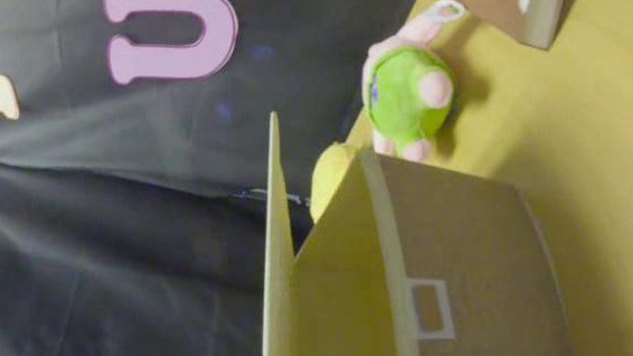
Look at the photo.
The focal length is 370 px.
Q: what is distance of point (71,194) to the camera
Reply in plain English.
A: The scene depth at point (71,194) is 93.5 cm.
Q: what is distance of point (475,339) to the camera
Reply in plain English.
A: The scene depth at point (475,339) is 17.6 cm.
Q: what is distance of point (262,250) to the camera
Reply in plain English.
A: The scene depth at point (262,250) is 97.2 cm.
Q: what is distance of point (148,29) to the camera
Reply in plain English.
A: The scene depth at point (148,29) is 68.4 cm.
